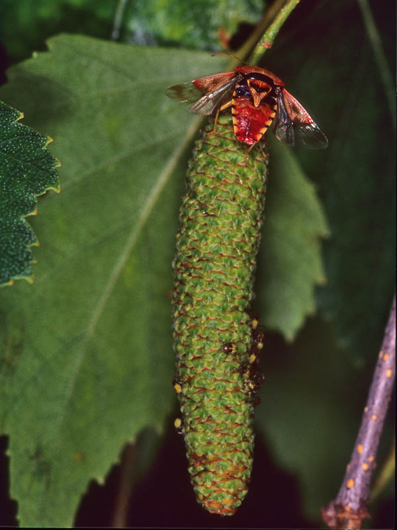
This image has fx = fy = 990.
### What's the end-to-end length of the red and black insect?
0.012 meters

